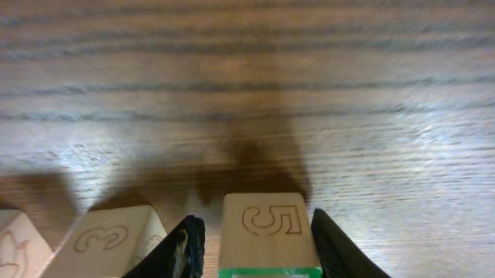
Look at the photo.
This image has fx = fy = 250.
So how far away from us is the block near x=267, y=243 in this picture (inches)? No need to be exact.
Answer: 3 inches.
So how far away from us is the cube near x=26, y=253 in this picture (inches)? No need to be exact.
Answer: 4 inches.
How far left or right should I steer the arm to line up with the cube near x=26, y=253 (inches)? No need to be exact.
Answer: 3 inches left.
